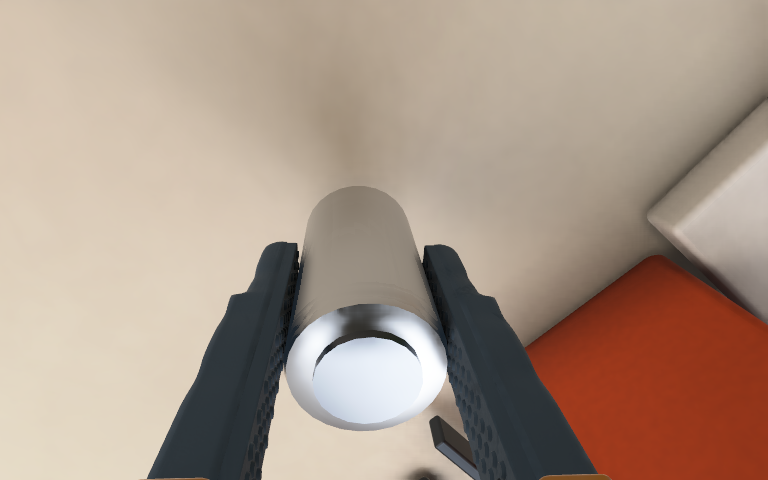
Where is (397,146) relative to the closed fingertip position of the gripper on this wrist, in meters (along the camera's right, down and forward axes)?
(0.015, -0.055, 0.067)

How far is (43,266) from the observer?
9.63 inches

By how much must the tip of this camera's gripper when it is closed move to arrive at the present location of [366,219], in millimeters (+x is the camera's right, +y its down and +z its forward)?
(2, -16, -8)

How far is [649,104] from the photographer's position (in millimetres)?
237

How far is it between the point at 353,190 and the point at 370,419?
91 millimetres

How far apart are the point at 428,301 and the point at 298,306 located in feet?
0.116

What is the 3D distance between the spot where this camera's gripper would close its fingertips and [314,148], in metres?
0.088

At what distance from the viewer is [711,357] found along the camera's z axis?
0.203 metres

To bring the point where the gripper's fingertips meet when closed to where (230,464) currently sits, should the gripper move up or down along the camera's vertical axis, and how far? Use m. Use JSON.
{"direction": "down", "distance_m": 0.027}

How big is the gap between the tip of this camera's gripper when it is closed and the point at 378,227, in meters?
0.019

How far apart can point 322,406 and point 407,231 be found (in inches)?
2.84

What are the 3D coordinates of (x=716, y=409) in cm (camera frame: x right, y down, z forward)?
(13.2, 6.7, 18.7)

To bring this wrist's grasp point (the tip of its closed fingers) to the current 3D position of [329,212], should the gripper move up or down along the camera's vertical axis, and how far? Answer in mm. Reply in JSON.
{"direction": "up", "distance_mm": 19}

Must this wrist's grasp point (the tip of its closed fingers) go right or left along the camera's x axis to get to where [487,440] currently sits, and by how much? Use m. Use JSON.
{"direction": "right", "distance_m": 0.028}

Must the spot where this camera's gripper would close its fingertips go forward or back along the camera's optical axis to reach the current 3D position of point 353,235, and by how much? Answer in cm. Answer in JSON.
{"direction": "back", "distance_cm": 2.0}

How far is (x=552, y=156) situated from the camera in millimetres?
243

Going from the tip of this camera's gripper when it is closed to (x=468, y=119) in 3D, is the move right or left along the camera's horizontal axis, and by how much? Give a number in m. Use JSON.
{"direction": "right", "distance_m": 0.050}

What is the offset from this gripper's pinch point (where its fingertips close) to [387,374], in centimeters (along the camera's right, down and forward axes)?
(0.9, 2.5, -4.9)

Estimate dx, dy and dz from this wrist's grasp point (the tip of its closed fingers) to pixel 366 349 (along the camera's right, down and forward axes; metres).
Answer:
(0.004, 0.018, -0.053)

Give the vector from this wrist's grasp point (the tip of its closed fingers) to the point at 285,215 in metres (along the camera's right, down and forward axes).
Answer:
(-0.043, -0.022, 0.076)
